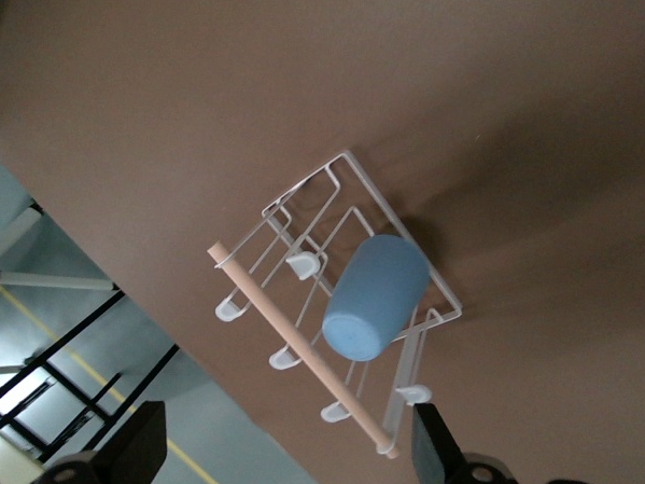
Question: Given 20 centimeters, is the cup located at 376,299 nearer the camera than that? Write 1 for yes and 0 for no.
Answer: 0

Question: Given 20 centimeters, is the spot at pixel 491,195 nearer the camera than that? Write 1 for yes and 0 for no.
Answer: 0

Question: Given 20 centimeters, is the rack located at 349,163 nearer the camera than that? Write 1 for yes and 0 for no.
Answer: 0

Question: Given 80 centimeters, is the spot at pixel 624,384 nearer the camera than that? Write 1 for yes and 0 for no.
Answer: 1

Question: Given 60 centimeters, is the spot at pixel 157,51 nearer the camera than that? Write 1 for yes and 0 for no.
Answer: 1

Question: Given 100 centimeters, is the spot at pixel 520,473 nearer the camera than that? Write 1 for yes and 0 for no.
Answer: 1

